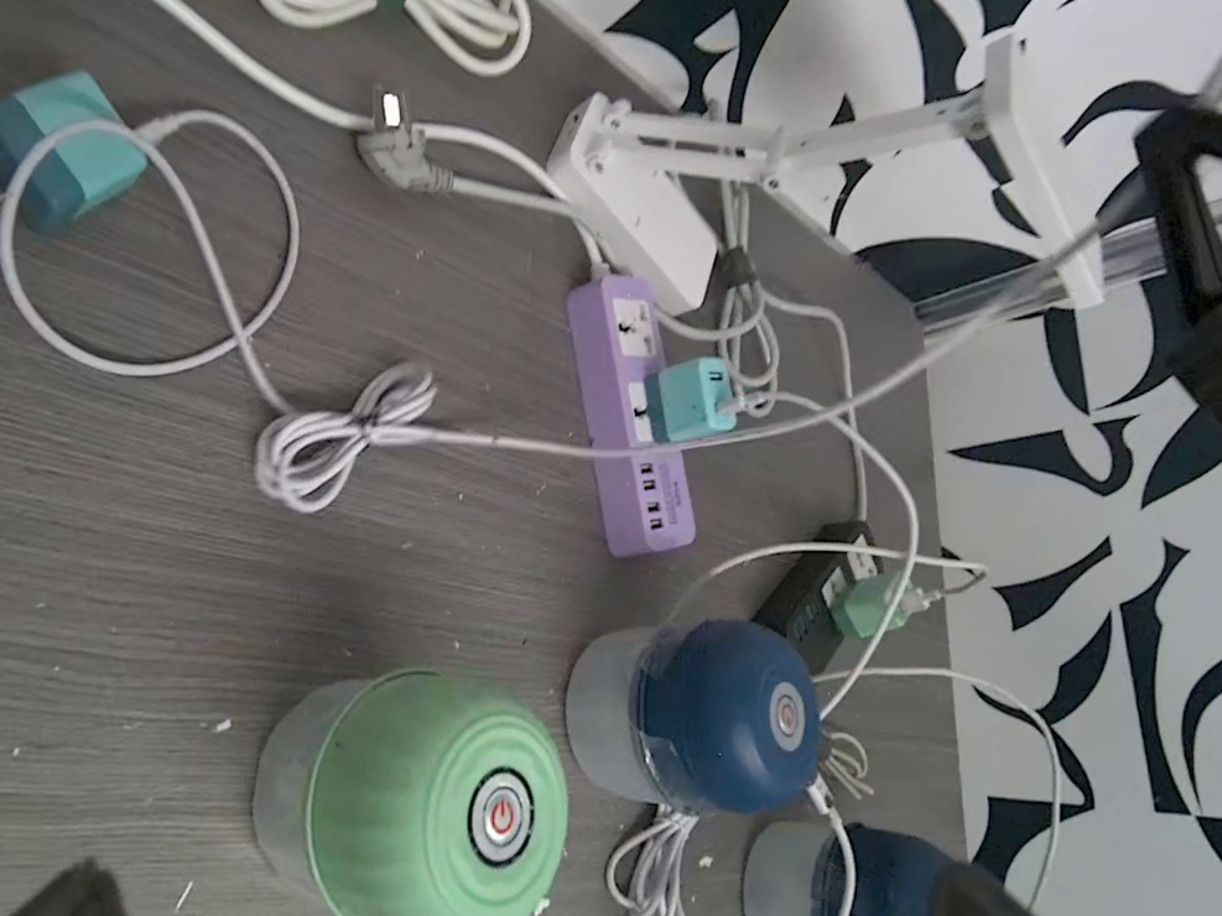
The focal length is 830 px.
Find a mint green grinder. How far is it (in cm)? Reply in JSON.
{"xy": [410, 808], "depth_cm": 25.9}
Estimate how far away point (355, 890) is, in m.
0.269
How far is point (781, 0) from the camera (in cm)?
60.4
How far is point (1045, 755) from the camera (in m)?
0.770
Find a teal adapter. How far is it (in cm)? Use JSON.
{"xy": [97, 164], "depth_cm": 30.8}
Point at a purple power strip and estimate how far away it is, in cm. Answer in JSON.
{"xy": [617, 344], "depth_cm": 49.5}
